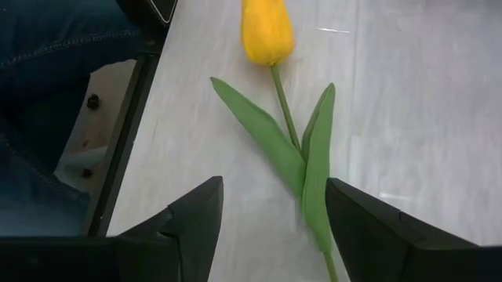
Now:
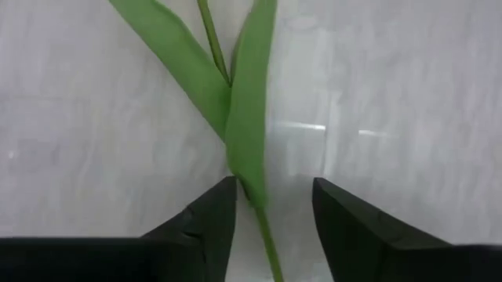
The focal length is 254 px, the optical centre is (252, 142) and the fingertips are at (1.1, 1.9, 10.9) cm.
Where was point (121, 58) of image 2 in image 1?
[225, 140]
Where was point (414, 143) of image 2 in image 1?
[443, 207]
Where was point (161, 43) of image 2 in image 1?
[259, 132]
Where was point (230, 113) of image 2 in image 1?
[306, 181]
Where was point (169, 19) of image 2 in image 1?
[265, 118]
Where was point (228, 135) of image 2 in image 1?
[305, 198]
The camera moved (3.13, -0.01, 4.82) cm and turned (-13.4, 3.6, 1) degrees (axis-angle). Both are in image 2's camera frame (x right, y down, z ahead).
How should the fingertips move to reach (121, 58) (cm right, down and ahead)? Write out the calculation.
Match in image 1: (225, 140)
Lens distortion: small
Without the rotation = (225, 140) rotated by (13.4, -3.6, -1) degrees = (207, 80)
Parallax in x = 207 - 121 = 86 px
Pixels from centre = 207 - 252 = -45 px
Depth = (focal length * move right - pixels from centre * move ahead) / parallax = (254 * 3.13 - (-45) * 4.82) / 86 = (795.02 - (-216.9)) / 86 = 1011.92 / 86 = 11.8 cm
Right of the camera = (x - centre x) * depth / focal length = (121 - 252) * 11.8 / 254 = -6.1 cm
Down from the camera = (y - centre y) * depth / focal length = (58 - 142) * 11.8 / 254 = -3.9 cm
From the fingertips = (right, down, depth) - fingertips = (-6.1, -3.9, 11.8) - (1.1, 1.9, 10.9) = (-7.2, -5.8, 0.9) cm
Is that point where the fingertips would close? no
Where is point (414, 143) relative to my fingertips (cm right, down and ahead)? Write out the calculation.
Match in image 1: (443, 207)
Lens distortion: small
Without the rotation = (443, 207) rotated by (13.4, -3.6, -1) degrees = (415, 142)
Parallax in x = 415 - 414 = 1 px, too small to triangulate
Estimated depth ~ 11.3 cm
Right of the camera = (x - centre x) * depth / focal length = (414 - 252) * 11.3 / 254 = 7.2 cm
Down from the camera = (y - centre y) * depth / focal length = (143 - 142) * 11.3 / 254 = 0.0 cm
From the fingertips = (right, down, depth) - fingertips = (7.2, 0.0, 11.3) - (1.1, 1.9, 10.9) = (6.1, -1.9, 0.4) cm
Is that point where the fingertips would close? no
